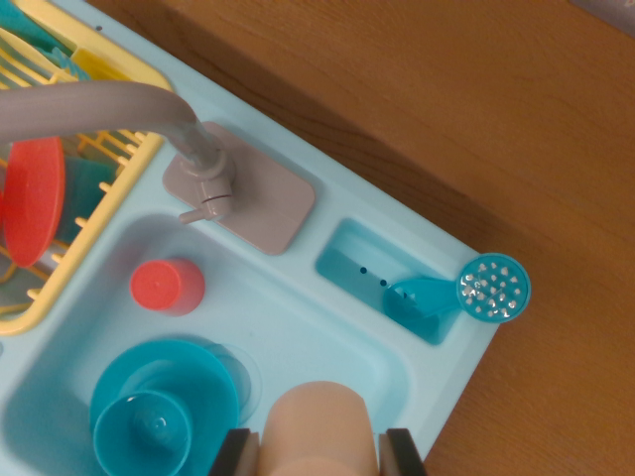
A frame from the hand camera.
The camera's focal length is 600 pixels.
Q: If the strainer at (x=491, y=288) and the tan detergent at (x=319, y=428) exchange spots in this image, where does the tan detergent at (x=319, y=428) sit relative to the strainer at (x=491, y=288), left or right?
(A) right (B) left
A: (A) right
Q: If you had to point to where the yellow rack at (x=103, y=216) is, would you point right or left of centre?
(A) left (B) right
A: (A) left
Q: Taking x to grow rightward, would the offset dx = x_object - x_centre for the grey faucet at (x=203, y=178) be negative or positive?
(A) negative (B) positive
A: (A) negative
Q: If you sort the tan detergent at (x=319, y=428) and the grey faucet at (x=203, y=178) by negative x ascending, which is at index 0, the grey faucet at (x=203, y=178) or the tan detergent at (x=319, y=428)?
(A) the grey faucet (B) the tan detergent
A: (B) the tan detergent
